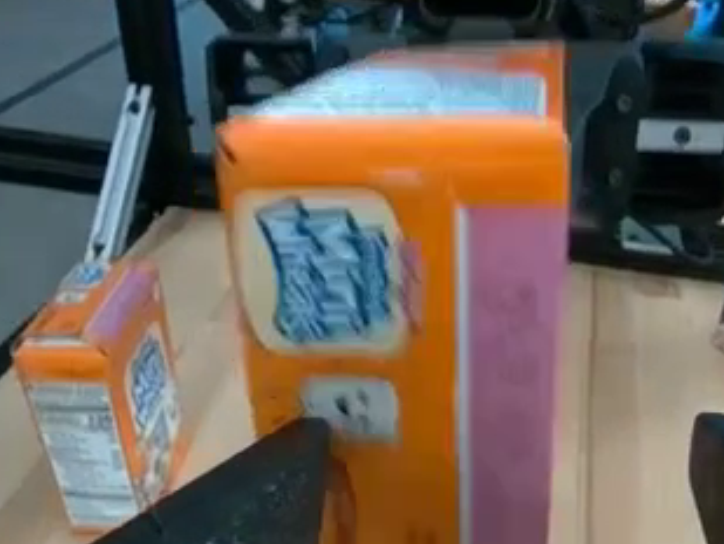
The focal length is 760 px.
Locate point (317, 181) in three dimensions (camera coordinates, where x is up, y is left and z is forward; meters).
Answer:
(0.011, 0.005, 0.094)

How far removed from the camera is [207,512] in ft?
0.25

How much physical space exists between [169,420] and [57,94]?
308.7cm

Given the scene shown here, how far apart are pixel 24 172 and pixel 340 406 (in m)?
0.71

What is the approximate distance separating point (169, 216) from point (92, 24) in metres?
3.67

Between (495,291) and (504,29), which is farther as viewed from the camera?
(504,29)

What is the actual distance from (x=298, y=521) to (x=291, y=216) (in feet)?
0.12

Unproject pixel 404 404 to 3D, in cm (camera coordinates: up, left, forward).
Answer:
(-1.8, -0.6, 10.1)

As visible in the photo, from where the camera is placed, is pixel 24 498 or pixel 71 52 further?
pixel 71 52

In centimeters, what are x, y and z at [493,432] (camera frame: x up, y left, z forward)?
(-2.1, -1.8, 10.0)

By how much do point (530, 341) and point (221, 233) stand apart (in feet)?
1.92

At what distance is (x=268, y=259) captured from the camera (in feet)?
0.32

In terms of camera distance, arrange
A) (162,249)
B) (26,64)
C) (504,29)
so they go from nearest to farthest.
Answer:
1. (504,29)
2. (162,249)
3. (26,64)

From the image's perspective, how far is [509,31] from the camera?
0.27 metres

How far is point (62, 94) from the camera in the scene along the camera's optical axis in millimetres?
3206

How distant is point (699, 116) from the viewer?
0.823 ft

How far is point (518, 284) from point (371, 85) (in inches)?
1.56

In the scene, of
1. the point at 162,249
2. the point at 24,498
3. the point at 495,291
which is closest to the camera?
the point at 495,291

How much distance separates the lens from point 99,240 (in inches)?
24.47

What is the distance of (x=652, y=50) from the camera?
248mm

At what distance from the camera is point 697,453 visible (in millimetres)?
100

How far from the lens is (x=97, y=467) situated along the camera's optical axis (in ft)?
1.21

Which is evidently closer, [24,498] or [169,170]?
[24,498]
